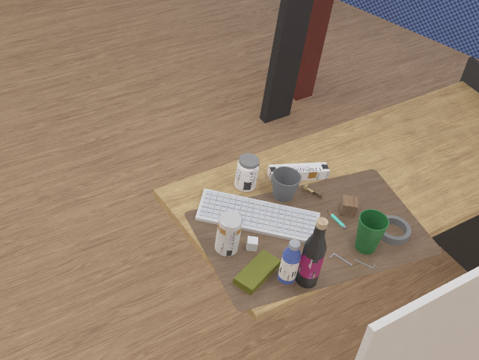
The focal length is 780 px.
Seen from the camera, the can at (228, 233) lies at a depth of 2.1m.
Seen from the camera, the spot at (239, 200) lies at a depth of 2.3m.
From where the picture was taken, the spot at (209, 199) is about 2.3m away.
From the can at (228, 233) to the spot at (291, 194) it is 0.3m.
